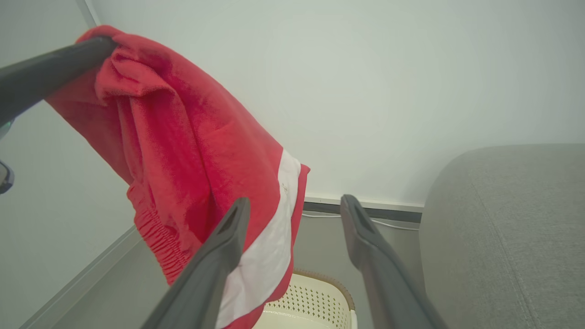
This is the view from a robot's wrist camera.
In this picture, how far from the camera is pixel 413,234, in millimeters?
~714 mm.

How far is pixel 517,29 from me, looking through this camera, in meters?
~0.400 m.

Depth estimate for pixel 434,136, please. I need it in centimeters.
~57.6 cm.

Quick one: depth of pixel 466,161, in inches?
~16.0 in.

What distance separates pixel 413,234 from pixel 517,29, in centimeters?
~56.3 cm.

